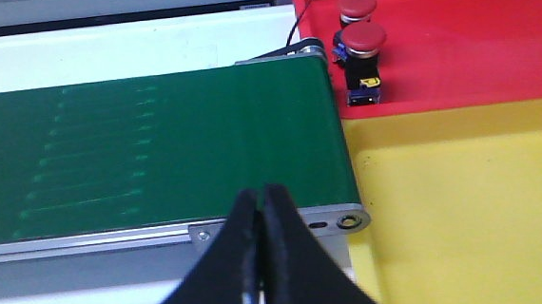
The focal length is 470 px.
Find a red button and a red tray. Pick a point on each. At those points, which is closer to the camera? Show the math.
Red button: at (363, 36), depth ≈ 40.0 cm
Red tray: at (474, 19), depth ≈ 52.6 cm
Depths: 40.0 < 52.6
Closer to the camera: red button
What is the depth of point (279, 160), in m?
0.325
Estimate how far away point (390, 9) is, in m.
0.557
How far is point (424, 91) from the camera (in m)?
0.451
